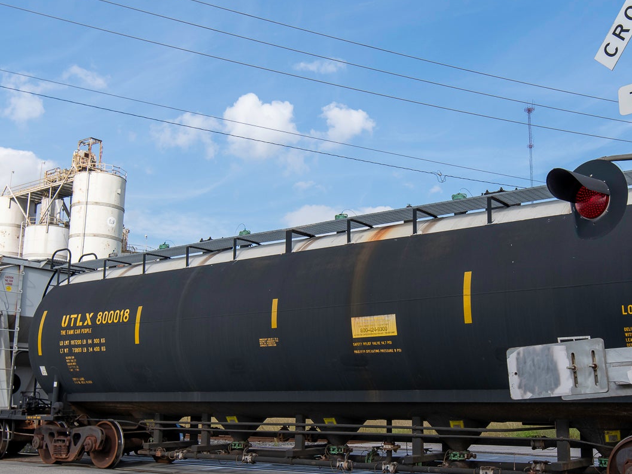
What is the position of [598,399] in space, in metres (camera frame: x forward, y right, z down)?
(7.77, 3.25, 1.87)

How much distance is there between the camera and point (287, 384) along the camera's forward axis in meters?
10.5

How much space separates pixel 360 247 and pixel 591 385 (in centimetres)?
588

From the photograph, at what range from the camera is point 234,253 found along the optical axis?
40.4 ft

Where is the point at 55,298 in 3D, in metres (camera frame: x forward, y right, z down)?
(14.24, -5.07, 1.23)

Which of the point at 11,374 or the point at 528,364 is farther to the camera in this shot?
the point at 11,374

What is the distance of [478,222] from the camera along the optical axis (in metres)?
9.32

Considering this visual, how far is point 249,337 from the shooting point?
10.7m

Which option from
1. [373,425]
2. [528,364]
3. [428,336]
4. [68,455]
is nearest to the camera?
[528,364]

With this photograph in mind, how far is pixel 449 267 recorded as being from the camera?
8848 mm

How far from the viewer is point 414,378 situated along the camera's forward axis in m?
9.04

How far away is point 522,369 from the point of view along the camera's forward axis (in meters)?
4.56

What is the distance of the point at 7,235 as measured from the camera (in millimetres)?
60542

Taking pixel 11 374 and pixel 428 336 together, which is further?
pixel 11 374

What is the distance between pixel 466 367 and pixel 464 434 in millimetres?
1192

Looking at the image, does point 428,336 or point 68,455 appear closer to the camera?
point 428,336

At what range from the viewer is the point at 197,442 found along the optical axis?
46.2 feet

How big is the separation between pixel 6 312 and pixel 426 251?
1058 centimetres

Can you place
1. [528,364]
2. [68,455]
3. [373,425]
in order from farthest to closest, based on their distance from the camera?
1. [68,455]
2. [373,425]
3. [528,364]

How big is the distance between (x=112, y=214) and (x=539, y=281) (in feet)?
165

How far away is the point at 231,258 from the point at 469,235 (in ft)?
15.7

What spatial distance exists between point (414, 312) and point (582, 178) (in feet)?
14.8

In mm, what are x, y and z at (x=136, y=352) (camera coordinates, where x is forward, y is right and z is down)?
(12313, -3053, 2001)
